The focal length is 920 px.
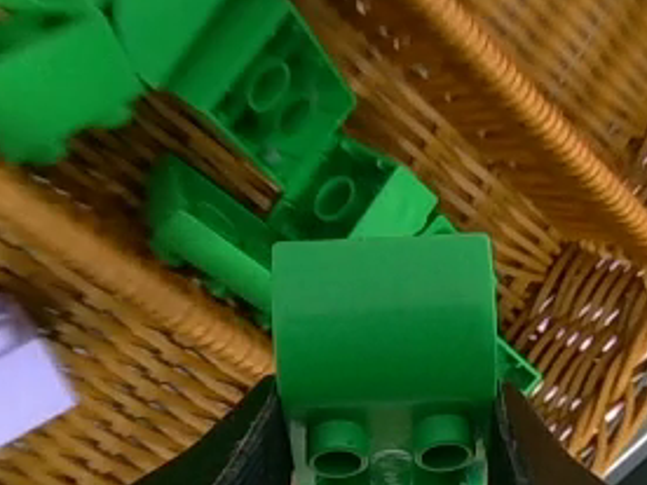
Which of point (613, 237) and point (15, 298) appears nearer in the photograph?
point (15, 298)

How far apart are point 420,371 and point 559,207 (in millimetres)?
153

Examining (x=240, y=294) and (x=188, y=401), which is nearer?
(x=240, y=294)

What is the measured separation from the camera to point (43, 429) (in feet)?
0.794

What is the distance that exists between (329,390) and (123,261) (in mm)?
70

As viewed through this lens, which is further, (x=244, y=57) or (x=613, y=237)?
(x=613, y=237)

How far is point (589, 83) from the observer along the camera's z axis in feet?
0.943

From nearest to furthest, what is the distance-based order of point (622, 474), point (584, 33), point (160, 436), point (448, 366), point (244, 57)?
point (448, 366) < point (244, 57) < point (160, 436) < point (584, 33) < point (622, 474)

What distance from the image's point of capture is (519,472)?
0.332 ft

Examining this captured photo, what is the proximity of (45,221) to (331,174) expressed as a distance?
8.6cm

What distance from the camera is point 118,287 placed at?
18.8cm

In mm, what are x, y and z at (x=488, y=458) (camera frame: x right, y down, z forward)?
(23, 30, 125)

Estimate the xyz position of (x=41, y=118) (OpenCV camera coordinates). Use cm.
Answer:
(-5.5, -2.4, 19.0)

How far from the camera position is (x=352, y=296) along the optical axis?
129 millimetres

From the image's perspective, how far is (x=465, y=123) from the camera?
10.12 inches

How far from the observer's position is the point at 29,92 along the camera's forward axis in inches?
7.37

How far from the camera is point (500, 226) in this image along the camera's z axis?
28.7 centimetres

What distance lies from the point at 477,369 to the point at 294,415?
0.028m

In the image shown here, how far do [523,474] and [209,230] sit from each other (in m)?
0.128

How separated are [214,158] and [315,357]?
119 millimetres

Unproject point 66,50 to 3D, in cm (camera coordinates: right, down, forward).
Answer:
(-5.0, -3.8, 18.8)

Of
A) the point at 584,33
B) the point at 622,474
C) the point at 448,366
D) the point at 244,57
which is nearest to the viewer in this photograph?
the point at 448,366

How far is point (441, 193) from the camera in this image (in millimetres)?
274
